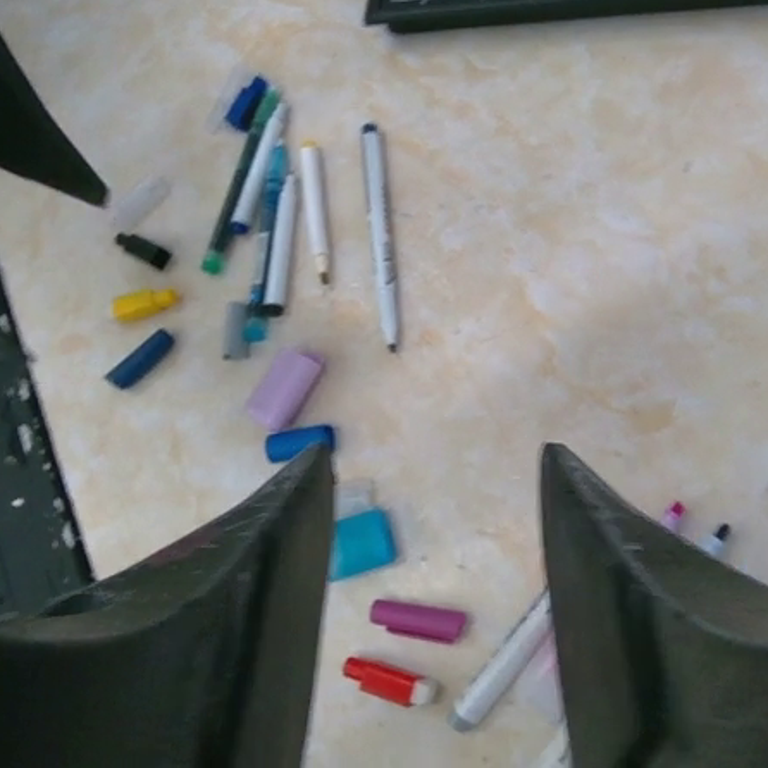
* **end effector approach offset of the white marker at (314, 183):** 257 millimeters
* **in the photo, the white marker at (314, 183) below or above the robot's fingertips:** above
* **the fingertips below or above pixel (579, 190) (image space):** below
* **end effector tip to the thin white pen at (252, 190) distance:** 309 millimeters
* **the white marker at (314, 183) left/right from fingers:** left by 74 millimeters
